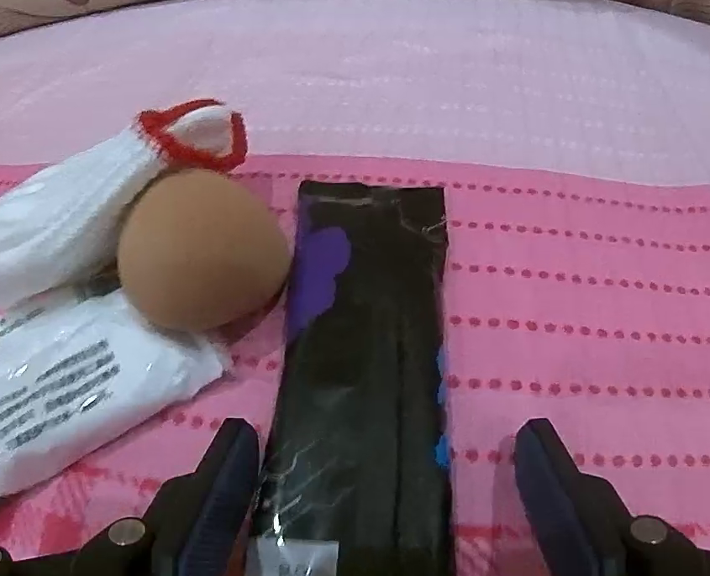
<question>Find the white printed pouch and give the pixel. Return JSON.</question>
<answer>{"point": [54, 399]}</answer>
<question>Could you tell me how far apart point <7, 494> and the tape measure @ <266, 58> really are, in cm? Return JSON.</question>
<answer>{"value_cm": null}</answer>
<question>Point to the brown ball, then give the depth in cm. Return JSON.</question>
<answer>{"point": [197, 252], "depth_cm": 12.0}</answer>
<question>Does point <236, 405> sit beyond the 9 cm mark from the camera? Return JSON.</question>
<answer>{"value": true}</answer>
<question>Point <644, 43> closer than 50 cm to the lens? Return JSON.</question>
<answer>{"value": true}</answer>
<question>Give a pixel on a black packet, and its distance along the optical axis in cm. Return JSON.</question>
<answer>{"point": [365, 416], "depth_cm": 11.3}</answer>
